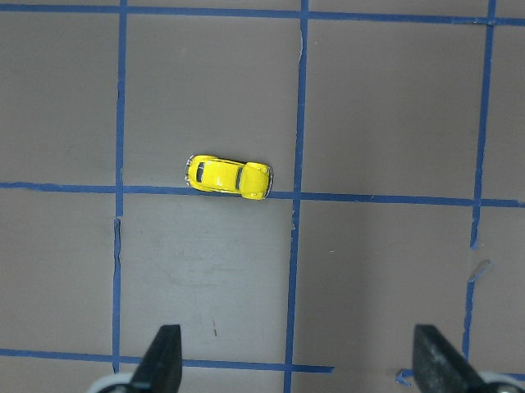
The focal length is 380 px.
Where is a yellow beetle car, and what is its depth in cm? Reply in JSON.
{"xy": [208, 172], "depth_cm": 47.9}
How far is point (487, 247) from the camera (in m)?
0.512
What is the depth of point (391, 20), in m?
0.501
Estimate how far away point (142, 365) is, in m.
0.116
